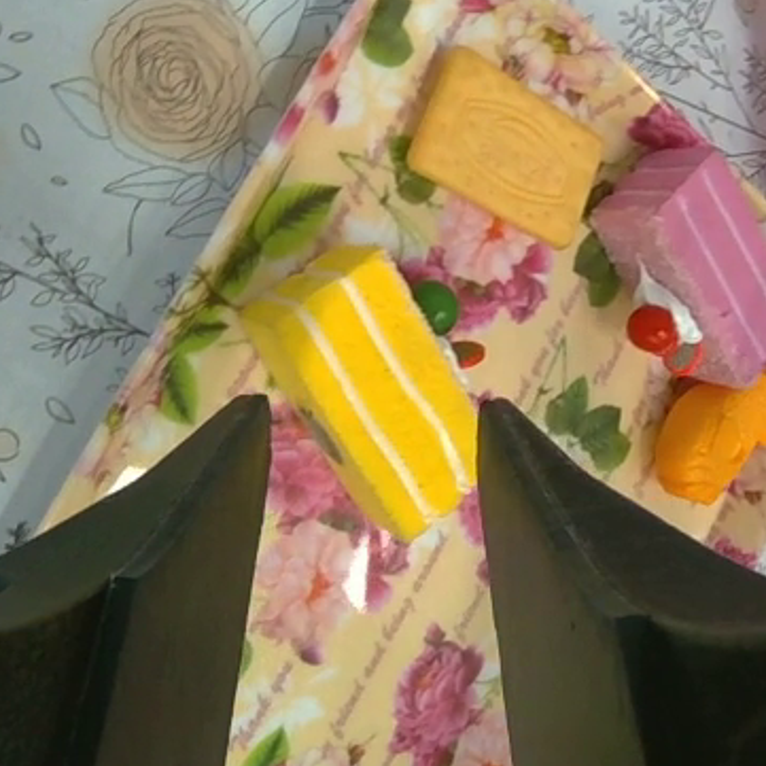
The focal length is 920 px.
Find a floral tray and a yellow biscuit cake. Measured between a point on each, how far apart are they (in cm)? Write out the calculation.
Floral tray: at (368, 705), depth ≈ 24.7 cm
Yellow biscuit cake: at (336, 325), depth ≈ 20.2 cm
Offset in the image plane ≈ 10.5 cm
Depth offset = 24.7 - 20.2 = 4.5 cm
Straight-line distance = √(offset in the image plane² + depth offset²) = √(10.5² + 4.5²) = 11.4 cm
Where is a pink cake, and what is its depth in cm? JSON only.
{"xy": [673, 219], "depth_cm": 24.7}
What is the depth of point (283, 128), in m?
0.208
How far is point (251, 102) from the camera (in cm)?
22.1
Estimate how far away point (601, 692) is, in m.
0.064
